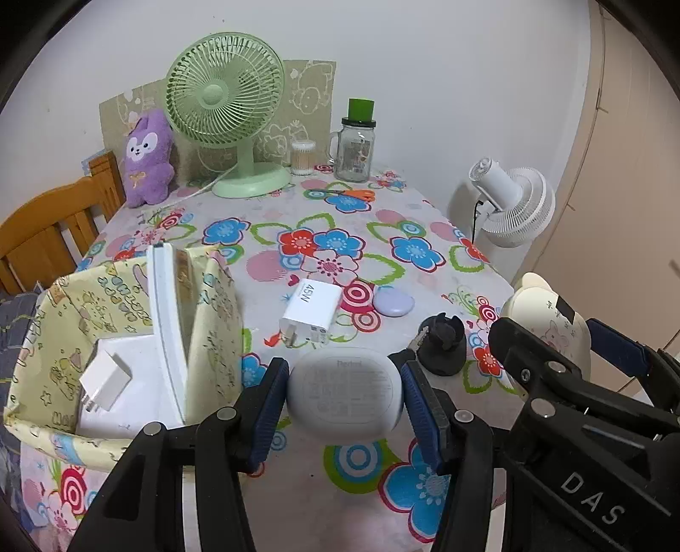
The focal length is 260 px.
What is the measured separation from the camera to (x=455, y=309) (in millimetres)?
287

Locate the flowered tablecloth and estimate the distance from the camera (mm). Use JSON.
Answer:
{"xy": [298, 480], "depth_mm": 155}

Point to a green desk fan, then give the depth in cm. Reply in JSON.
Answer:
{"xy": [225, 98], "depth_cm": 28.0}

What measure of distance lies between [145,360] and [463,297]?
0.364 metres

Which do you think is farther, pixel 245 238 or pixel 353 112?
pixel 353 112

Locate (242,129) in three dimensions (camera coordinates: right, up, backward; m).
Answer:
(-0.165, 0.276, -0.344)

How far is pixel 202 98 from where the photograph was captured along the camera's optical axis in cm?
26.8

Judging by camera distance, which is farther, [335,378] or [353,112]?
[353,112]

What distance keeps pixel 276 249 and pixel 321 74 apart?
465 millimetres

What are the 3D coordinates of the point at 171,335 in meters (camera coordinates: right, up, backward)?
(-0.105, -0.024, -0.136)

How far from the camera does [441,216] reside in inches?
18.00

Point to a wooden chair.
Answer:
(47, 229)

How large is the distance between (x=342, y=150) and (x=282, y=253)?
0.305 meters

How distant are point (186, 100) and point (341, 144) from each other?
32.4 cm

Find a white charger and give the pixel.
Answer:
(106, 374)

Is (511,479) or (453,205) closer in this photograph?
(511,479)

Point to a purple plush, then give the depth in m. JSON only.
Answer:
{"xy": [147, 157], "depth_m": 0.374}

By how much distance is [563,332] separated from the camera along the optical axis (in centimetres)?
10.7

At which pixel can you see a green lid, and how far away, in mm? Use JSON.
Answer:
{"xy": [361, 110], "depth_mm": 422}

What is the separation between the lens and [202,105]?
0.914ft

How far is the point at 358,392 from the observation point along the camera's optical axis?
0.102m

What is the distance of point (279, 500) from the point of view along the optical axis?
141 millimetres

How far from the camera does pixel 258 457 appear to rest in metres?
0.066
